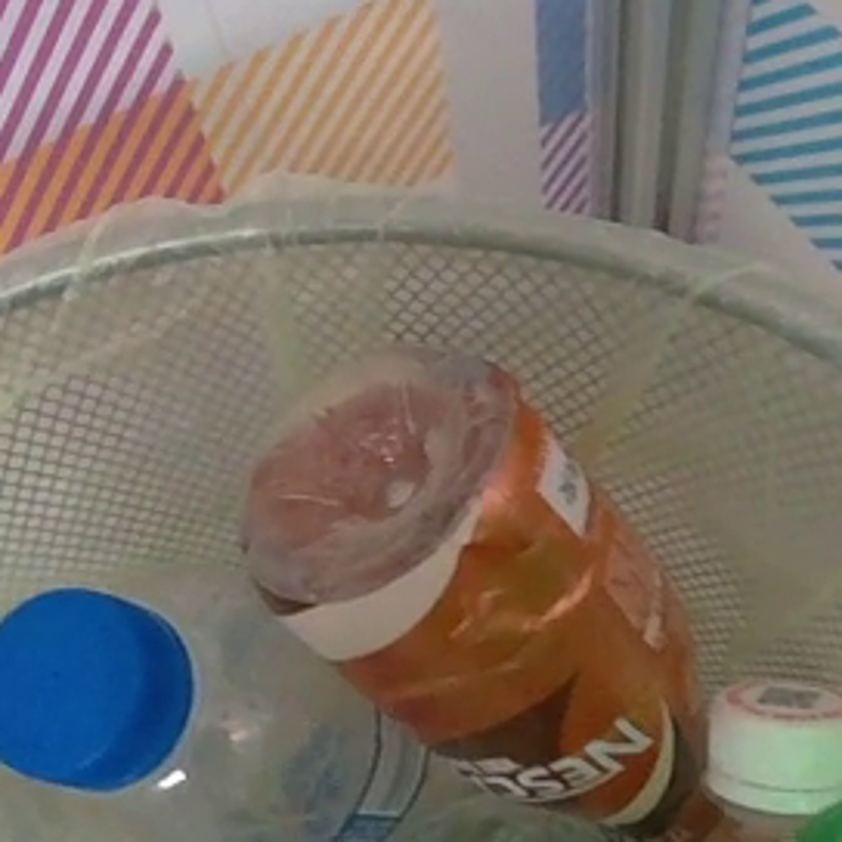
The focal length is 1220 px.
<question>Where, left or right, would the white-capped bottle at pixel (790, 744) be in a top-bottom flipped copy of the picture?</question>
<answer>right</answer>
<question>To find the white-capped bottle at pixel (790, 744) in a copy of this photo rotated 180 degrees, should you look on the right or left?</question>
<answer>left</answer>
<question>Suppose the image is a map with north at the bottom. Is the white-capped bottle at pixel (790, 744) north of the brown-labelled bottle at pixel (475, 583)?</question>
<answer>yes</answer>
